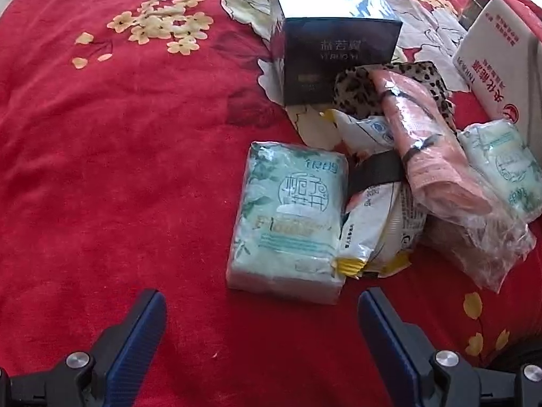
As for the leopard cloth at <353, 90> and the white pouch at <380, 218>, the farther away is the leopard cloth.
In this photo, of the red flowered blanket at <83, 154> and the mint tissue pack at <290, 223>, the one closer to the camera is the mint tissue pack.
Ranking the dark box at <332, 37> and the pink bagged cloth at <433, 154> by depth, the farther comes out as the dark box.
